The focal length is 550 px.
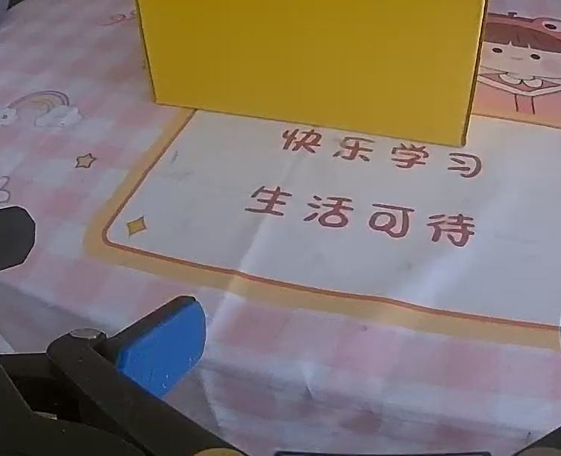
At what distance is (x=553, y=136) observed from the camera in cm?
36.7

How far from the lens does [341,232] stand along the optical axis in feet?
1.034

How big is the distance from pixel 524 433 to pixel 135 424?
20.7 centimetres

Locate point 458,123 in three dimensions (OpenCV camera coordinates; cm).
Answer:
(11.7, -6.9, 35.0)

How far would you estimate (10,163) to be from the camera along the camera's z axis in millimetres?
384

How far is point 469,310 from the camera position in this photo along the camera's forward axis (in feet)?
0.884

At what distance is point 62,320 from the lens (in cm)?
29.4

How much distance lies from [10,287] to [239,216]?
14.7 centimetres

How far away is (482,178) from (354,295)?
127 millimetres

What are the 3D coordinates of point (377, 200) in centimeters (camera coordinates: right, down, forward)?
(5.9, -1.6, 33.3)

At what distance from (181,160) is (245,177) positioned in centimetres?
5.0

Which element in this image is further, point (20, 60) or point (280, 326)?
point (20, 60)

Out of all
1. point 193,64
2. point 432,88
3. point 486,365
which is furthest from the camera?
point 193,64

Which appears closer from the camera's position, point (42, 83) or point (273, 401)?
point (273, 401)

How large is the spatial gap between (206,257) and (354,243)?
83mm

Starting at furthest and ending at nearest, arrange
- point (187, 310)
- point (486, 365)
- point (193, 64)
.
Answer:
point (193, 64), point (486, 365), point (187, 310)

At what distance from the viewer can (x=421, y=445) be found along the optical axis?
0.785 feet

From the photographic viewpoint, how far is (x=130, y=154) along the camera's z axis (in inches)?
15.01

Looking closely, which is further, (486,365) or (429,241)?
(429,241)

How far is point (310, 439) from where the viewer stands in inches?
10.33

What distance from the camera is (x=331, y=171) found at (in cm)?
35.4

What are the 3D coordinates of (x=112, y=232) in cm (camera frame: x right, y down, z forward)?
(-10.2, 0.4, 32.7)

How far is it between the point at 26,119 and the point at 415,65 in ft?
1.033
